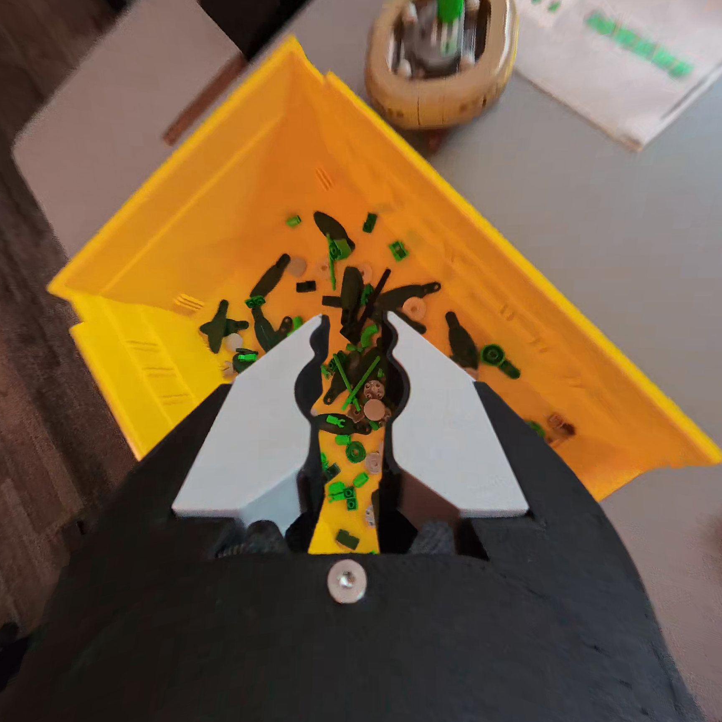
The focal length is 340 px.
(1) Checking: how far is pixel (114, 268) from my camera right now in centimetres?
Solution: approx. 22.3 cm
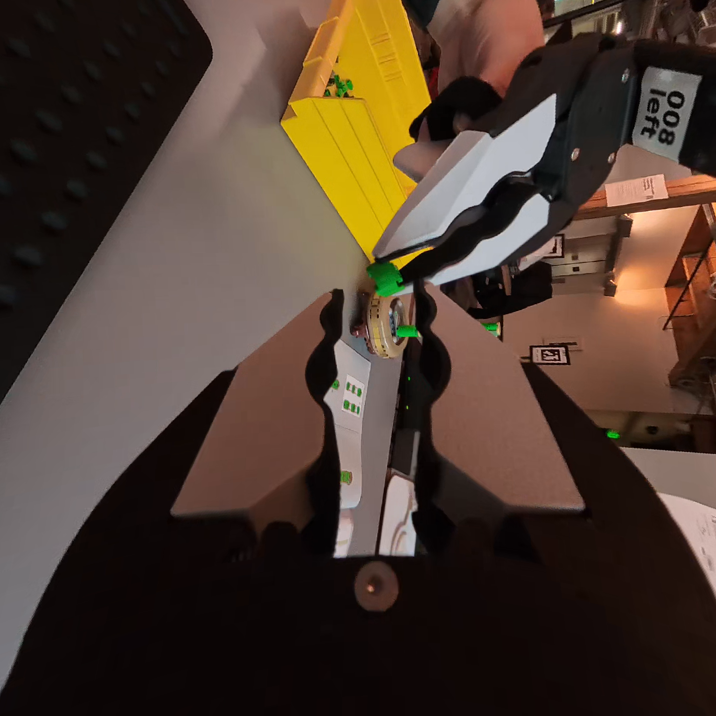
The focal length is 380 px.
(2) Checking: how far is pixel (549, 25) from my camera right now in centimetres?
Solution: approx. 226.7 cm
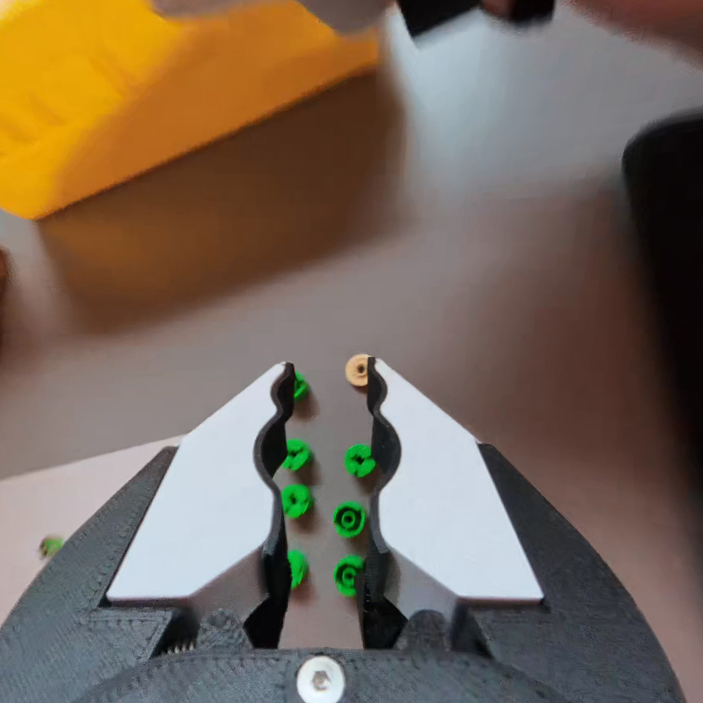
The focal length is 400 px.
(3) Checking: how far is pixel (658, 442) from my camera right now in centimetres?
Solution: approx. 18.3 cm
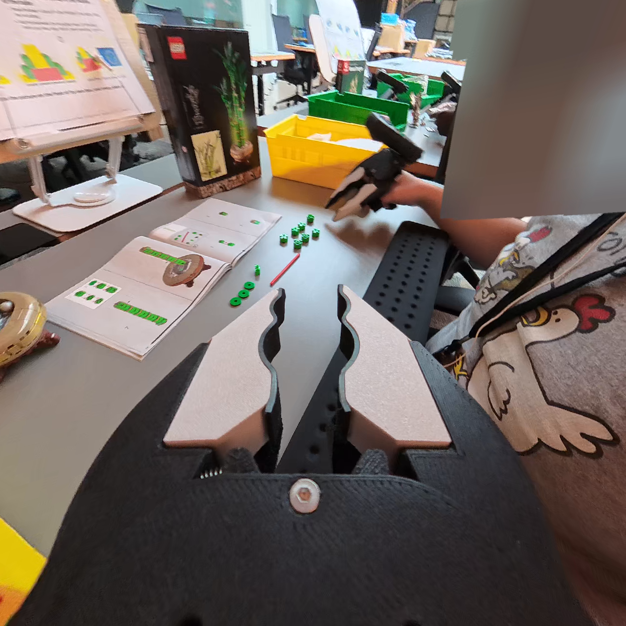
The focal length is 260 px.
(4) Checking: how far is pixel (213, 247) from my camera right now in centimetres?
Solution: approx. 45.8 cm
